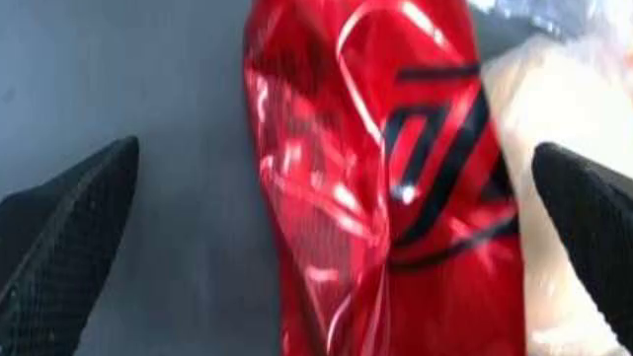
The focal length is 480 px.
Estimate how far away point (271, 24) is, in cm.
11.3
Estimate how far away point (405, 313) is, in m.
0.11
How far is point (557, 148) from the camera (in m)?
0.12
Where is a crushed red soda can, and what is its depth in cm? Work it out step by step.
Position in the image: (381, 168)
Endpoints: (268, 206), (508, 181)
Apparent size = sqrt((508 - 268)^2 + (206 - 181)^2) = 241 px
True size: about 5.8 cm
Depth = focal length * true size / apparent size = 480 * 5.8 / 241 = 11.6 cm
